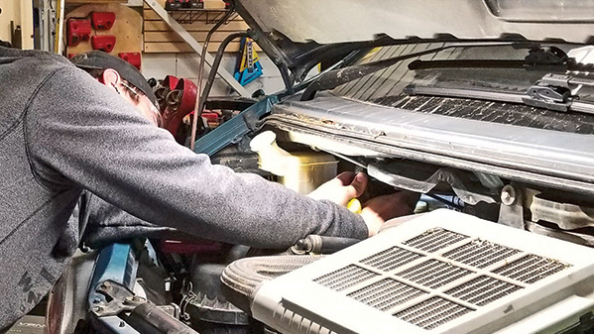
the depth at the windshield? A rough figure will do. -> Approximately 3.1 meters
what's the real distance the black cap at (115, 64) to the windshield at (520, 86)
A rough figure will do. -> Approximately 1.0 meters
